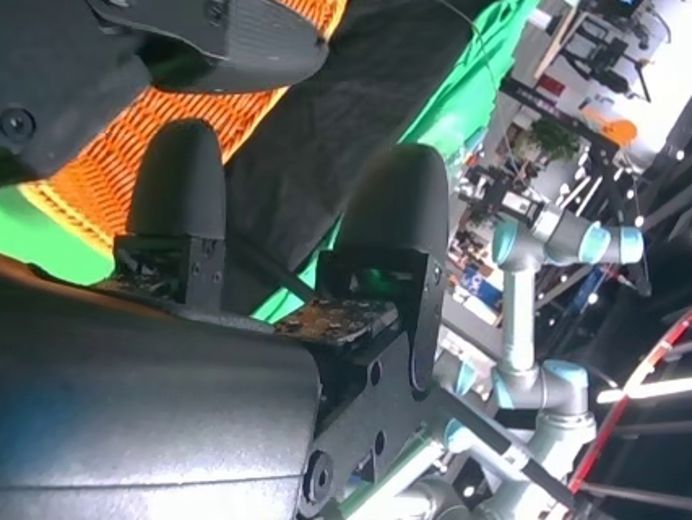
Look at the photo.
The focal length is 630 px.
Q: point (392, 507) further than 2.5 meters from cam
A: no
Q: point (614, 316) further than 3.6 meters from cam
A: yes
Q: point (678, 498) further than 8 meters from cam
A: no
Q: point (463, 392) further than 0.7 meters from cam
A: yes
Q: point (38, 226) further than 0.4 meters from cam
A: yes
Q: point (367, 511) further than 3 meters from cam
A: no
